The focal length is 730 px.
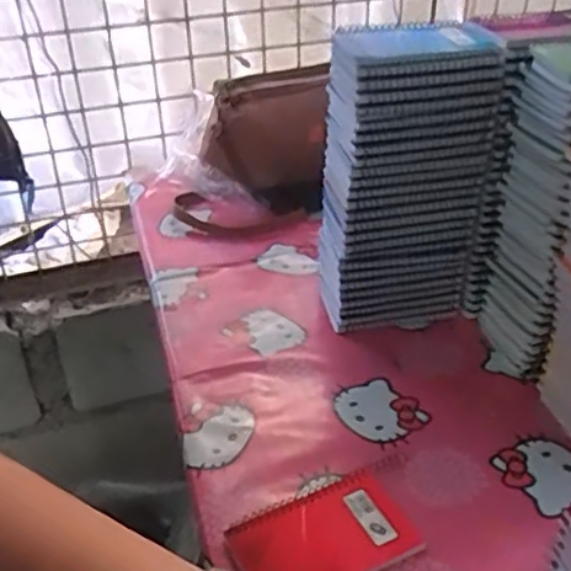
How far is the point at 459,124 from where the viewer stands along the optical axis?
66.0cm

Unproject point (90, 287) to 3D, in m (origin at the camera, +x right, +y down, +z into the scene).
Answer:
(-0.320, 0.003, 1.197)

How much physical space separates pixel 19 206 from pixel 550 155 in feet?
2.605

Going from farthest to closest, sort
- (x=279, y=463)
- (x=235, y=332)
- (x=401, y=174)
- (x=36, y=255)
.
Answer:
(x=36, y=255), (x=235, y=332), (x=401, y=174), (x=279, y=463)

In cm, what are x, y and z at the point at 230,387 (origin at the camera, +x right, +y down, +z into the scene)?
(-5.2, 9.7, 69.6)

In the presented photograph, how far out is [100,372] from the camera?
120.4 cm

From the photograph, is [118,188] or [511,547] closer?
[511,547]

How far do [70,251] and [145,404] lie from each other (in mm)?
295

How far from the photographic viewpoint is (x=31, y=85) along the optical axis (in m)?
1.028

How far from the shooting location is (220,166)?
99.9 centimetres

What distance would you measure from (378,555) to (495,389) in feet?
0.743

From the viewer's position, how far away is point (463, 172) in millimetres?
694

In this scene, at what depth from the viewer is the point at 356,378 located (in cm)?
70.6

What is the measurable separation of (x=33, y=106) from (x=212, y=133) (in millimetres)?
270

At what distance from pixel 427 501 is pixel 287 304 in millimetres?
299

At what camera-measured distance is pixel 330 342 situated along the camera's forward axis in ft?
2.484

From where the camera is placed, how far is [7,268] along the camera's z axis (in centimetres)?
116.8

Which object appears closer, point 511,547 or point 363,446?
point 511,547

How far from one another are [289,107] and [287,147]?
59 mm

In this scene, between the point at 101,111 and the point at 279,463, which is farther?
the point at 101,111

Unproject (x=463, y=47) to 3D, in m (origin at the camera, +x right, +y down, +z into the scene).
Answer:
(0.152, -0.203, 0.631)

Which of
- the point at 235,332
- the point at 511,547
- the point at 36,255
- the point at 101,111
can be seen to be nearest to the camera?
the point at 511,547

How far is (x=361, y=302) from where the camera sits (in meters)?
0.745
